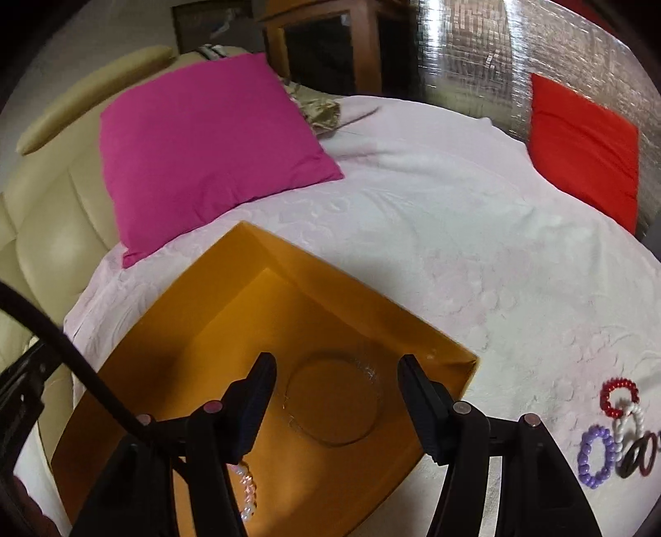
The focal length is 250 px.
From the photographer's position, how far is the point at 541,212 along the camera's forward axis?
286mm

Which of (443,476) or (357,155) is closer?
(443,476)

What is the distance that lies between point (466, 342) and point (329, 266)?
0.126 m

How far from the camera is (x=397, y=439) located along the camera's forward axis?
13.8cm

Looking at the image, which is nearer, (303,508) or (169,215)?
(303,508)

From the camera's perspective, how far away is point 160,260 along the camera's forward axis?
0.304 m

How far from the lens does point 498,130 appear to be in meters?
0.362

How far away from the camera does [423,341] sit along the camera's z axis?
0.129m

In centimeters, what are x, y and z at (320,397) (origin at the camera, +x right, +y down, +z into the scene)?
(-0.9, 7.2, 16.1)

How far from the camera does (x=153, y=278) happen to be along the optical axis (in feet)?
0.924

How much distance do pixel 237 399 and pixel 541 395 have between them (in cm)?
21.3

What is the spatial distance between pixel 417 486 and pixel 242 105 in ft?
1.654

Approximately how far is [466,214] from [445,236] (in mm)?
71

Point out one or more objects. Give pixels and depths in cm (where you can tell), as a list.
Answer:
- orange box [322,289]: 18.3 cm
- thin metal bangle [333,399]
- pale pink bead bracelet [248,492]

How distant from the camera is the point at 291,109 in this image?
0.353 meters

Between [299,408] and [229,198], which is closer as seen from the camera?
[299,408]

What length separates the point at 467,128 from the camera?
0.368m

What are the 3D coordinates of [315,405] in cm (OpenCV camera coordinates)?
(-1.2, 7.7, 15.8)
